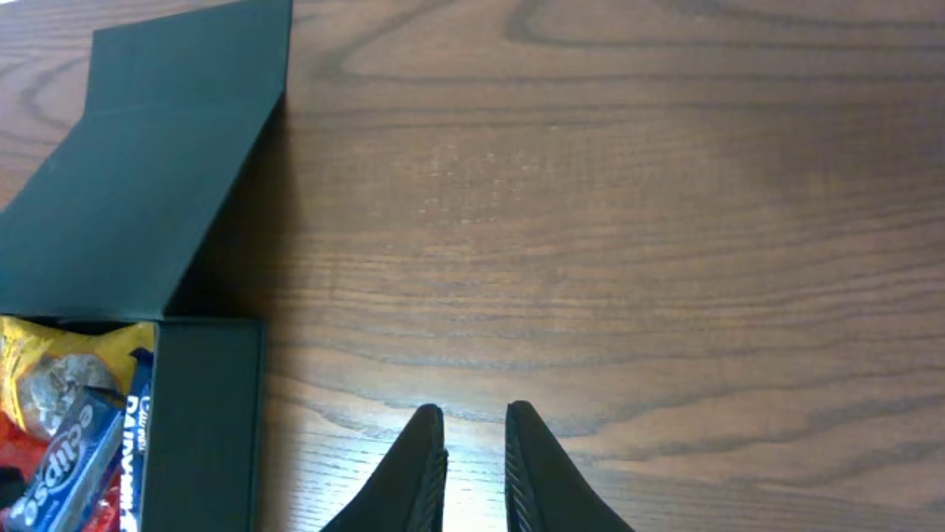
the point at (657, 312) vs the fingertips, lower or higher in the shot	higher
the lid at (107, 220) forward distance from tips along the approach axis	0.22 meters
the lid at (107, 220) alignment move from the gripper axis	left 0.23 meters / down 0.03 meters
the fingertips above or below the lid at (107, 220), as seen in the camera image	below
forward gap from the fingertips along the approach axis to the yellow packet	0.17 meters
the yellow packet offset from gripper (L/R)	left 0.26 meters
